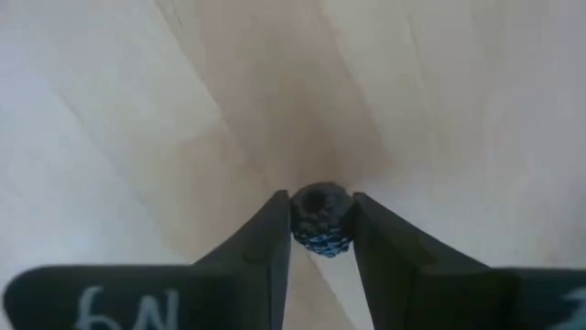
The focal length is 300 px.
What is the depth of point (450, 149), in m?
0.13
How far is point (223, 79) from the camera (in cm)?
11.9
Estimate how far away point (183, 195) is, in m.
0.13
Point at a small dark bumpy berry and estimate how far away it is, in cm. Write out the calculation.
Location: (321, 221)
Endpoints: (322, 182), (322, 255)
Apparent span = 255 − 182 = 73 px
Real span ≈ 2.7 cm
Depth = focal length × real span / apparent span = 300 × 2.7 / 73 = 11.1 cm
